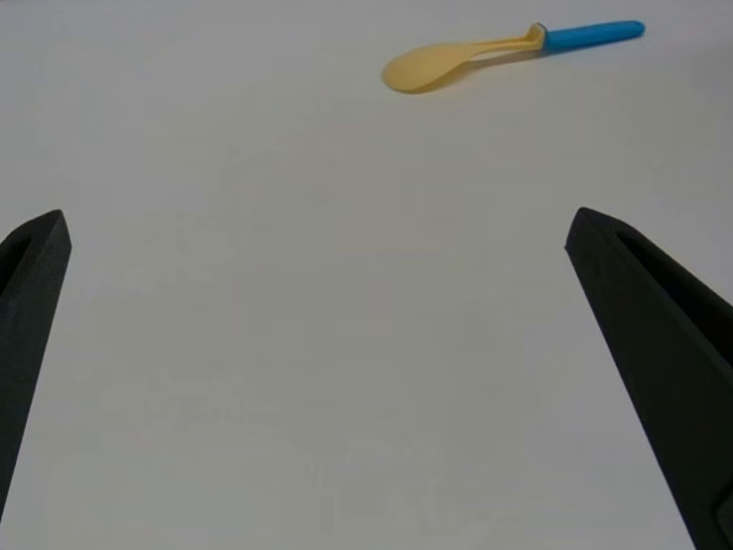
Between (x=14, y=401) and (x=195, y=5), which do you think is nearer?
(x=14, y=401)

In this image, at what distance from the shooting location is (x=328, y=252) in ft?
1.00

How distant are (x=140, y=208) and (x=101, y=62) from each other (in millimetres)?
192

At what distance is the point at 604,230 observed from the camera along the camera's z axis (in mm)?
113

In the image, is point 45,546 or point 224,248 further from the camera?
point 224,248

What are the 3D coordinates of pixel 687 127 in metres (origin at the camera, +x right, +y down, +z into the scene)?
(0.173, -0.081, 0.374)

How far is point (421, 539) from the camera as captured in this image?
0.696 feet

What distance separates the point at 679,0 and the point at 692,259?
277 mm

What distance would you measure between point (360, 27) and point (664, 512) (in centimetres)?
38.0

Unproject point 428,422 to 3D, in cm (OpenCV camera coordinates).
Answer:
(2.2, 5.4, 24.3)

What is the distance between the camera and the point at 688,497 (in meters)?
0.09

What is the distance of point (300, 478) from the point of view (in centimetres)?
22.6

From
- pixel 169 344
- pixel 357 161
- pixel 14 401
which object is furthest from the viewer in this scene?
pixel 357 161

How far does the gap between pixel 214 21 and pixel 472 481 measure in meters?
0.41

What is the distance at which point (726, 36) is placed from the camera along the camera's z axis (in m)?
0.45

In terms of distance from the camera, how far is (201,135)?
1.249 feet

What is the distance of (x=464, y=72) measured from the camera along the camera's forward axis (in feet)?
1.39

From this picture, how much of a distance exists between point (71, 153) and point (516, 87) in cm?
27.8

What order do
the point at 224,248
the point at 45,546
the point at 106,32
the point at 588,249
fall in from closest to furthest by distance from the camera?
1. the point at 588,249
2. the point at 45,546
3. the point at 224,248
4. the point at 106,32

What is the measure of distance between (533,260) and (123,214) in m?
0.21

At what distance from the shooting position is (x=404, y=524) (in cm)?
21.5

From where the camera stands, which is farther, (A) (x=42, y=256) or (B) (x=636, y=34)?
(B) (x=636, y=34)

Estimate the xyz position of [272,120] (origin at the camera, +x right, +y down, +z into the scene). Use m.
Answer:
(-0.059, -0.095, 0.390)
